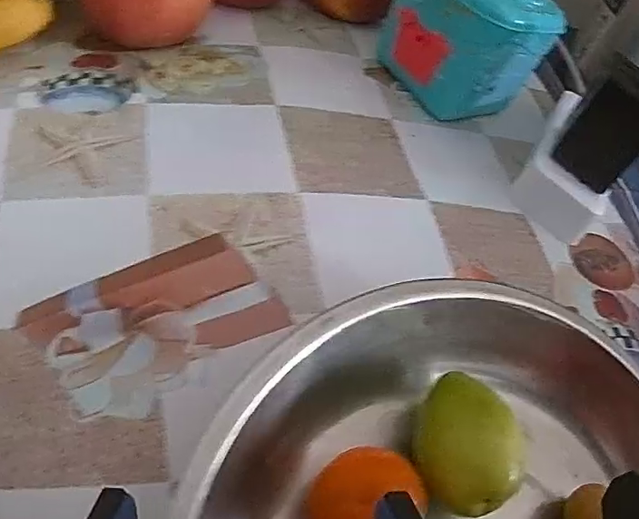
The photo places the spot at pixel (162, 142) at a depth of 9.8 inches.
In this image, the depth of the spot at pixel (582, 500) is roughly 7.3 inches.
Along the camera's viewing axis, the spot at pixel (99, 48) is 11.2 inches out.
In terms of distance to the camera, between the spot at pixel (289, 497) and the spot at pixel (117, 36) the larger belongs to the spot at pixel (117, 36).
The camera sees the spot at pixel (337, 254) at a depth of 9.3 inches.
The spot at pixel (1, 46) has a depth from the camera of 10.0 inches.
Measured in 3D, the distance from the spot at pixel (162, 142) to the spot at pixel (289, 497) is 6.6 inches.
